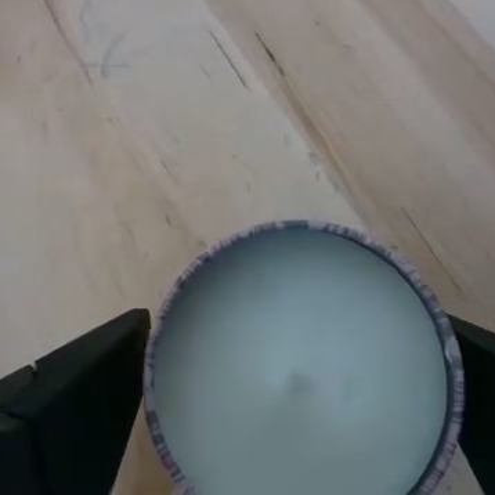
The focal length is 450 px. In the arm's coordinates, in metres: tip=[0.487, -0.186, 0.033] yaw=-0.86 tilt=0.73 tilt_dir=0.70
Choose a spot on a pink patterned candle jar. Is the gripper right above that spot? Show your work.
Pink patterned candle jar: at (300, 378)
Going straight down, the gripper lands at: (288, 327)
Error right in the picture ~ 0.000 m
Error up in the picture ~ -0.014 m
Picture right, in the arm's axes = (cos(yaw), sin(yaw)) = (cos(-0.86), sin(-0.86)) = (0.652, -0.758)
Picture up, in the arm's axes = (-sin(yaw), cos(yaw)) = (0.758, 0.652)
Move = error right * picture right + error up * picture up = 0.000 * (0.652, -0.758) + (-0.014) * (0.758, 0.652) = (-0.011, -0.009) m
Target = tip + move = (0.487, -0.186) + (-0.011, -0.009) = (0.476, -0.195) m
Length of the move = sqrt((-0.011)**2 + (-0.009)**2) = 0.014 m
Lined up (within 0.02 m)? 0.014 < 0.02, so yes
